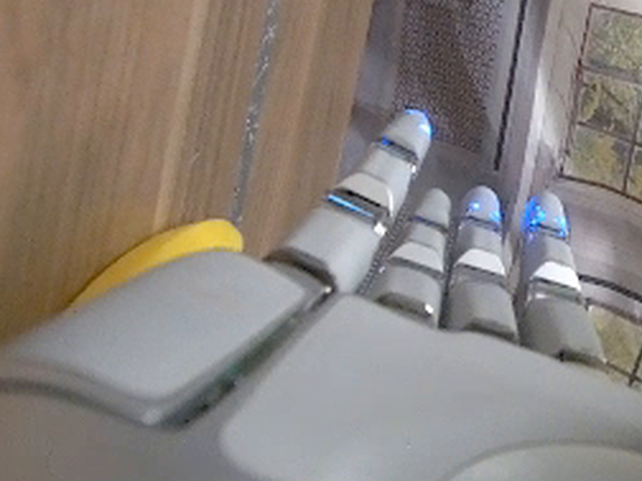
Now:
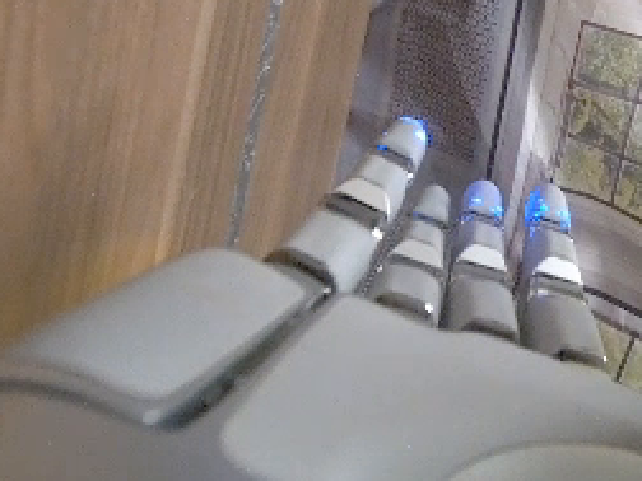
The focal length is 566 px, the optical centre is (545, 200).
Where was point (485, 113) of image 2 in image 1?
[492, 101]
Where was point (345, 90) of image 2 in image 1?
[348, 82]
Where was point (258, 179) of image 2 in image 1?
[261, 156]
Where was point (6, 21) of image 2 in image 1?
out of view
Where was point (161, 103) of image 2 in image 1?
[159, 48]
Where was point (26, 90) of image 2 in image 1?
out of view
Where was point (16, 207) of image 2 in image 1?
out of view
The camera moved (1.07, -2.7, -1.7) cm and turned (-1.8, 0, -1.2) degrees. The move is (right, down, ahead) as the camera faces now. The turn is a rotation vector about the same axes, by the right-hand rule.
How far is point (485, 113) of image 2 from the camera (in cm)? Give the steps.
In image 1: (492, 101)
Lens distortion: small, but non-square pixels can throw off triangulation
Depth by eye ≈ 57.0 cm
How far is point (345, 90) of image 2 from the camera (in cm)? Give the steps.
In image 1: (348, 82)
Lens distortion: small, but non-square pixels can throw off triangulation
Depth by eye ≈ 53.1 cm
